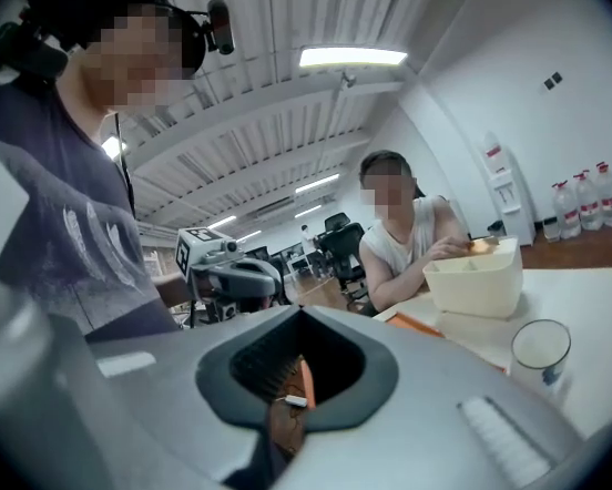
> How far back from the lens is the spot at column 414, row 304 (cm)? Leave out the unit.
46.5
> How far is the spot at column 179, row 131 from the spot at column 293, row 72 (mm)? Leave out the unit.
1541
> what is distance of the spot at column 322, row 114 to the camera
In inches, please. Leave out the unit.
89.7
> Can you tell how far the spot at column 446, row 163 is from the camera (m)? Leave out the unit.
1.763
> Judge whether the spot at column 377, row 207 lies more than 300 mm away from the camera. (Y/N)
Y
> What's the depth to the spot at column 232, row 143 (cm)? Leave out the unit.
219.4
